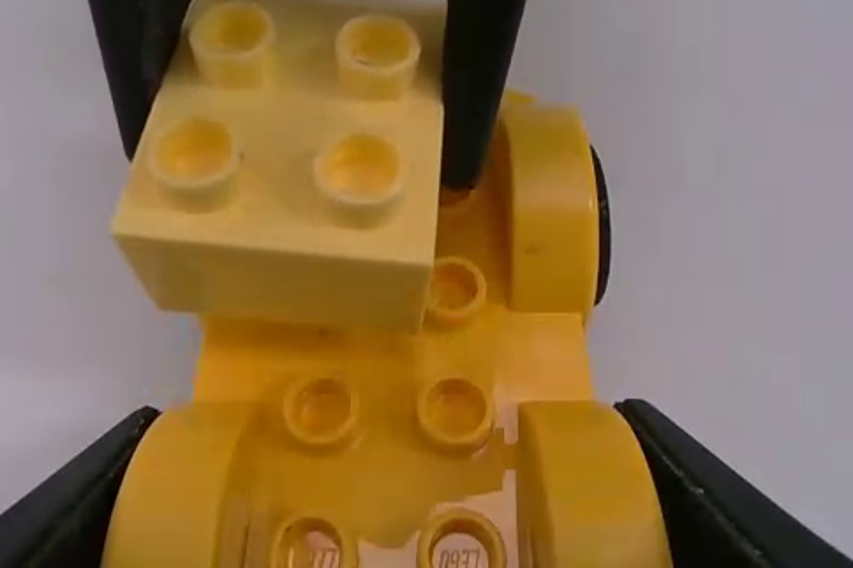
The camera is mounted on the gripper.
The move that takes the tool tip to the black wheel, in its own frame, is 3 cm to the right, 3 cm up and 1 cm forward.
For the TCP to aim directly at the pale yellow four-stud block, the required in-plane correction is 1 cm to the left and 4 cm up.
